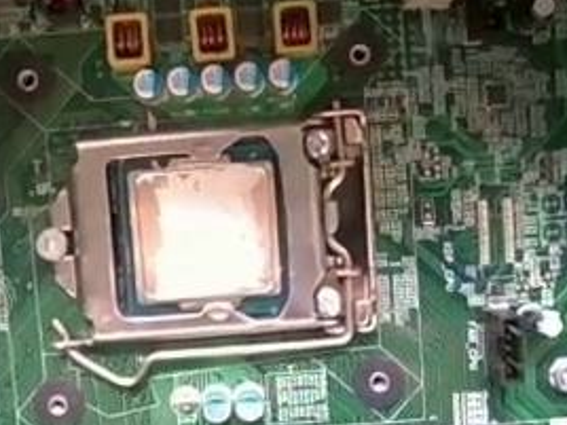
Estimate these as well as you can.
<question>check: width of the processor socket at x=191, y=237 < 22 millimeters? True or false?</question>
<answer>false</answer>
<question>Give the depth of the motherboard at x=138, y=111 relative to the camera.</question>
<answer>18.8 centimeters</answer>
